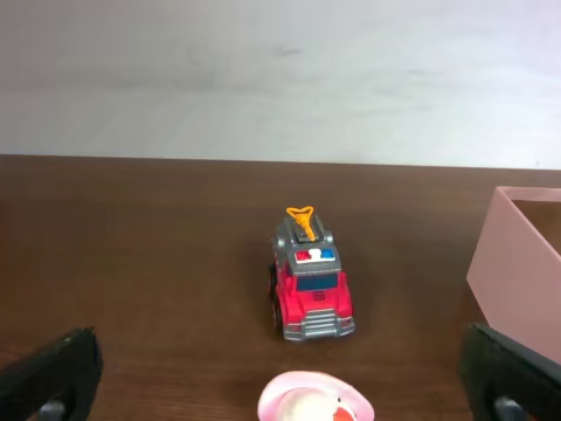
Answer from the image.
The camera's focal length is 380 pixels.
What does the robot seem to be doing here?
It may be getting ready to pick up one of the toys, perhaps to put it in the box.
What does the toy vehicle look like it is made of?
It looks like it is made mostly of plastic.
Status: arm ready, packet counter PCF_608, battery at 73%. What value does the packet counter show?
The packet counter shows PCF_608.
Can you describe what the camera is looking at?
A red and grey toy truck with a yellow-orange part on top sits on a dark brown wooden surface. A pink box is partly visible on the right, and a pink and white object is cut off at the bottom edge. Dark gripper fingers show at both lower corners, and a pale wall is behind.
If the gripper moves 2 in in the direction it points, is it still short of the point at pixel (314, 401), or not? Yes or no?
Yes
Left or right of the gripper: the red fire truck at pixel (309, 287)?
Right, as far as I can tell.
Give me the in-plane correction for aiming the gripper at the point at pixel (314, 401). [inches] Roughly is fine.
1 in right and 5 in down in the end effector's frame.
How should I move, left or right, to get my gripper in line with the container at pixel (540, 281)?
Right, judging by the image.
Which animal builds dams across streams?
The beaver.
